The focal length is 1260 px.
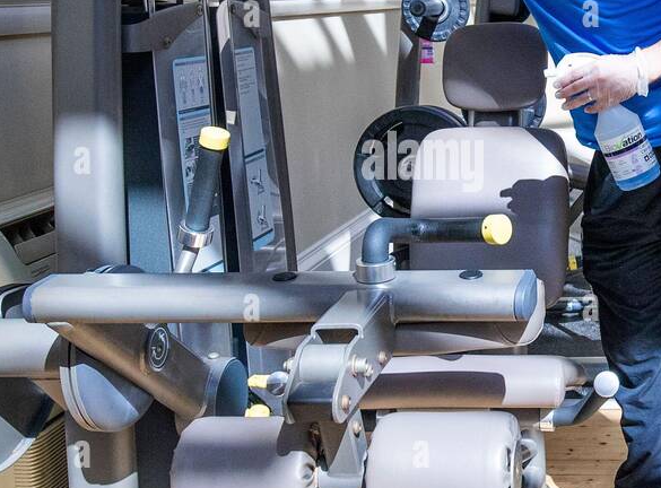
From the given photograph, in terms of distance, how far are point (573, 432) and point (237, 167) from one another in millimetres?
1317

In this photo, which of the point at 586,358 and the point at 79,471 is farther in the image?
the point at 586,358

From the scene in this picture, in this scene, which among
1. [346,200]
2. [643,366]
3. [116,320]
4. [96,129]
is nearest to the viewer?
[116,320]

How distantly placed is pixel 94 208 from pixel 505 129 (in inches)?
35.0

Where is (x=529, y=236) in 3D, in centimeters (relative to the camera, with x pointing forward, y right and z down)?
(233, 37, -1)

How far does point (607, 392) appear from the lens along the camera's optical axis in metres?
1.92

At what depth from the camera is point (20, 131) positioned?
2535 millimetres

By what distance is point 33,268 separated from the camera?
2.31 m

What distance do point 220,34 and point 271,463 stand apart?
1.16 meters

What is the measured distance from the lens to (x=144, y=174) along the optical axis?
2.10 metres

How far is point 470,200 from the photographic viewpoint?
2.36 metres

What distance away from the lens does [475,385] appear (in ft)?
5.67

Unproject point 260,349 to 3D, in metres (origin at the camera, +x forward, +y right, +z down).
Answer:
(2.58, -0.14, 0.21)

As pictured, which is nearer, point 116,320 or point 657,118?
point 116,320

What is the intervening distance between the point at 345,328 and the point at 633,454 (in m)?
1.24

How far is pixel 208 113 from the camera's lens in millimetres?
2267

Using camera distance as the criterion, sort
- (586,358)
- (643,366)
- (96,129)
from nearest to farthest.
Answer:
(96,129) < (643,366) < (586,358)

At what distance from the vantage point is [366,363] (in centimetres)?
132

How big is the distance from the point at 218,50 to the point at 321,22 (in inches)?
83.5

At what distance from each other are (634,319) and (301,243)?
204cm

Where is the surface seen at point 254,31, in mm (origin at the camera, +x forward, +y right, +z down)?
(2481, -148, -419)

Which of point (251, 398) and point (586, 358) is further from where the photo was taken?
point (586, 358)

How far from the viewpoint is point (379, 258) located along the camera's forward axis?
1.42m
